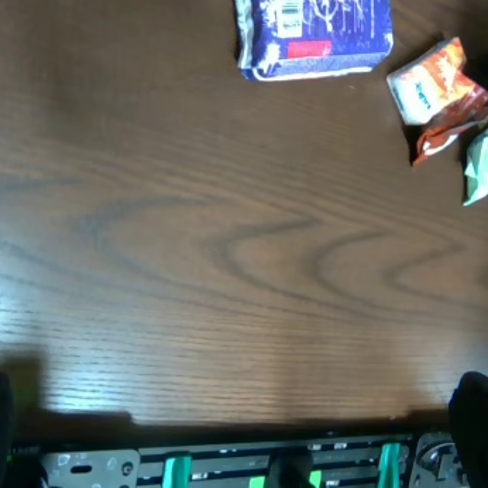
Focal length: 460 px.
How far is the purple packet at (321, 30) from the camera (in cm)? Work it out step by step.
Actual span ≈ 12.4 cm
Edges: (240, 30), (391, 30)
Span in pixels = 391 - 240 = 151 px
Distance from the camera = focal length · actual span / span in pixels = 460 · 12.4 / 151 = 37.8 cm
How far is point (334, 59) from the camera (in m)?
0.368
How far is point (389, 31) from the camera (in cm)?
37.4
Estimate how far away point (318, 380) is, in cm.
46.0
